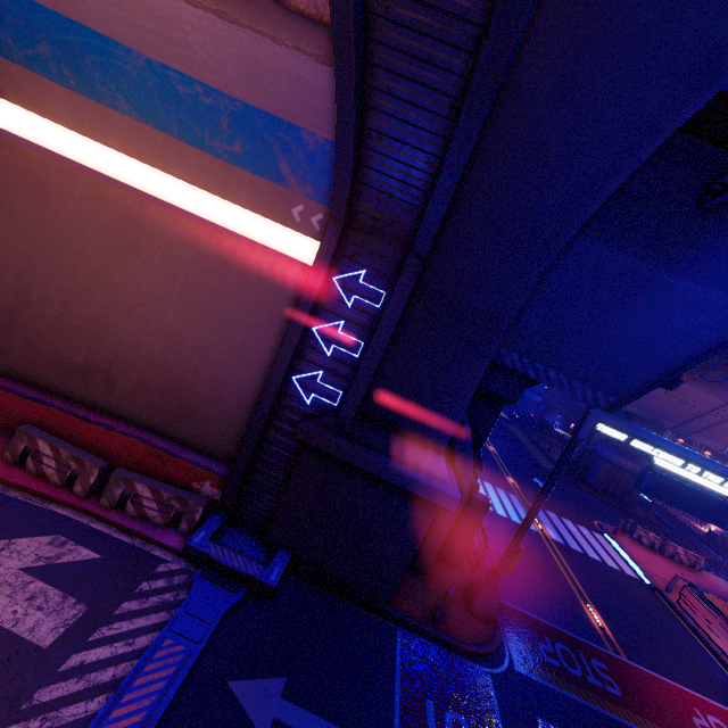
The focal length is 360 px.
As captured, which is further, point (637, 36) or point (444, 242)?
point (444, 242)

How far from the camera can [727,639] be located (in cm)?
1645

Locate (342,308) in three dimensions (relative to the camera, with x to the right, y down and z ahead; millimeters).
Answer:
(-545, -1428, 9422)

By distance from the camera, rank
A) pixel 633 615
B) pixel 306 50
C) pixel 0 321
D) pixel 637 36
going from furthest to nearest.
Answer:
pixel 633 615
pixel 0 321
pixel 306 50
pixel 637 36

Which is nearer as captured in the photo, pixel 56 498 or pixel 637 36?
pixel 637 36

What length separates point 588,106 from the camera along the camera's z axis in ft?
17.8

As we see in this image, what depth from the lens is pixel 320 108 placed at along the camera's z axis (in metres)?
7.14

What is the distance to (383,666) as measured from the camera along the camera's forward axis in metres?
8.62

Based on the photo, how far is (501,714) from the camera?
28.5 ft

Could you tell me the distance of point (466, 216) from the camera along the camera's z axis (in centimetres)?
794

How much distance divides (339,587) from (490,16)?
1188 cm

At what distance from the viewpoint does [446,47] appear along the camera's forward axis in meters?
5.01

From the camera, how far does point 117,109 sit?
8.70 m

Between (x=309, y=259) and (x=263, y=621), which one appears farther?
(x=309, y=259)

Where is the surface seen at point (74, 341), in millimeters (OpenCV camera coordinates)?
(-8326, -638, 10469)

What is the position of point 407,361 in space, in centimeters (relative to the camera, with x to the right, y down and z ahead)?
(114, -7, 948)

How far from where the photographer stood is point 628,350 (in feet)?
32.9

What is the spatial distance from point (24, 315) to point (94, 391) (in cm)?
277

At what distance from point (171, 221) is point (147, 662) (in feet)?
32.5

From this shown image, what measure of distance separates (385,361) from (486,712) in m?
8.67

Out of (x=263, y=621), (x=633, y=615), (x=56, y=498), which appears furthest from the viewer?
(x=633, y=615)

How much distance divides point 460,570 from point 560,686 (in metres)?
3.86

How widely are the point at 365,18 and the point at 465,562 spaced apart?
15.4m
